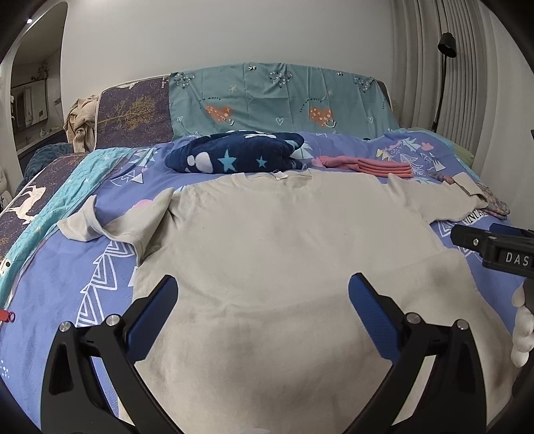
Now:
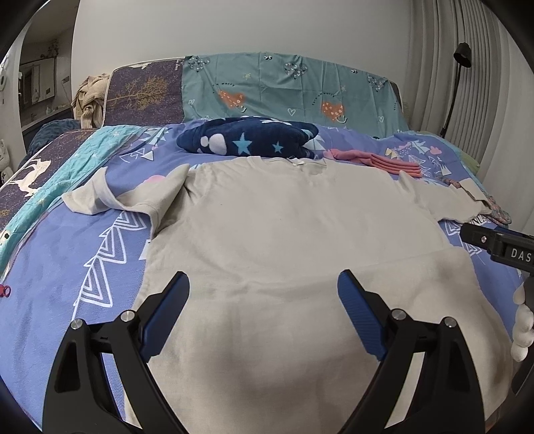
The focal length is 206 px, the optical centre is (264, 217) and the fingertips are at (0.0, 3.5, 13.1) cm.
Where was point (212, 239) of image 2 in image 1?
[195, 264]
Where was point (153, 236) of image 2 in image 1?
[139, 263]
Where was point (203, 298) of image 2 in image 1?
[185, 322]
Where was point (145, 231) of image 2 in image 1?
[133, 258]
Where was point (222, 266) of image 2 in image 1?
[203, 291]
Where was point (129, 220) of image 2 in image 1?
[119, 247]
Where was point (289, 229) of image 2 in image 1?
[270, 249]
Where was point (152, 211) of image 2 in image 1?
[135, 240]
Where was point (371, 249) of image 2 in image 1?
[357, 263]
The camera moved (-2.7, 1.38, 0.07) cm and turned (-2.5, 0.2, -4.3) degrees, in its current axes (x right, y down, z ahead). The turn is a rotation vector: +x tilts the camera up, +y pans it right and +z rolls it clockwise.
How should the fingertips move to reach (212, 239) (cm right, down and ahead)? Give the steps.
Match in image 1: (195, 264)
Lens distortion: too large to triangulate
Depth by eye ≈ 22.6 cm
Right of the camera = (x − centre x) × depth ÷ focal length = (212 − 264) × 22.6 ÷ 206 = -5.7 cm
Down from the camera = (y − centre y) × depth ÷ focal length = (239 − 217) × 22.6 ÷ 206 = 2.4 cm
From the fingertips = (right, down, depth) − fingertips = (-5.7, 2.4, 22.6) − (0.0, 3.5, 13.1) = (-5.7, -1.1, 9.5) cm
Between the fingers? no
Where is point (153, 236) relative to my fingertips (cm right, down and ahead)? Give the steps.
Match in image 1: (139, 263)
Lens distortion: too large to triangulate
Depth by eye ≈ 21.5 cm
Right of the camera ≈ -13.0 cm
Down from the camera ≈ 2.2 cm
From the fingertips = (right, down, depth) − fingertips = (-13.0, 2.2, 21.5) − (0.0, 3.5, 13.1) = (-13.0, -1.3, 8.4) cm
Between the fingers? no
